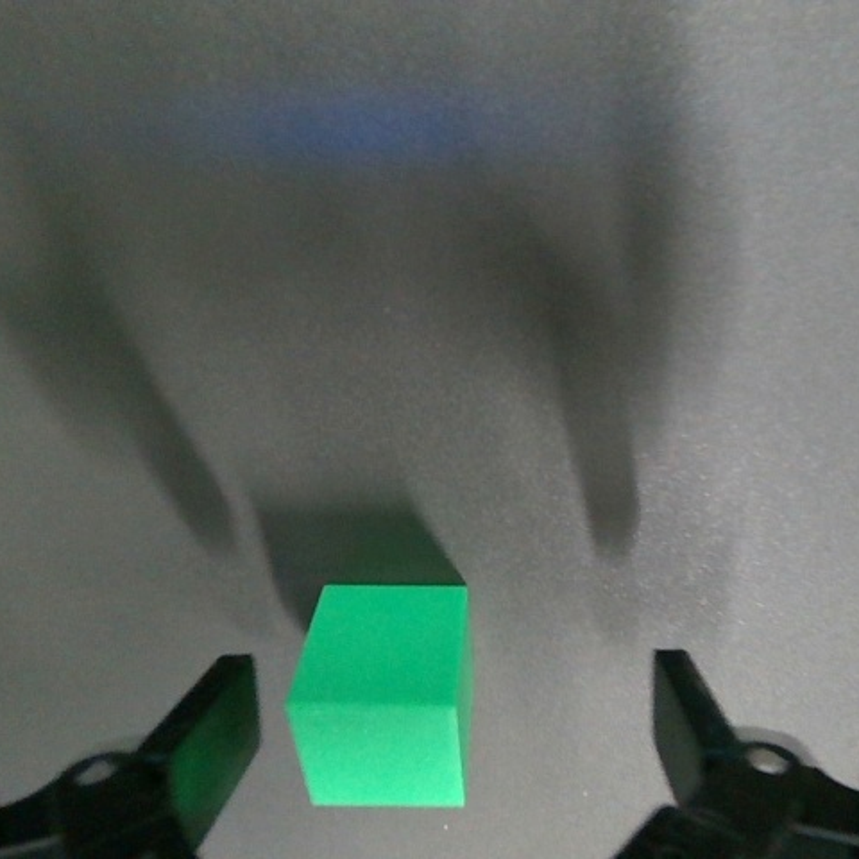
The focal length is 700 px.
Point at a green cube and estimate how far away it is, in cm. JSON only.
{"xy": [378, 707], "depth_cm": 14.0}
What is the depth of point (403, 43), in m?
0.106
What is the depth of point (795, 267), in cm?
12.3
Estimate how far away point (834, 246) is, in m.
0.121
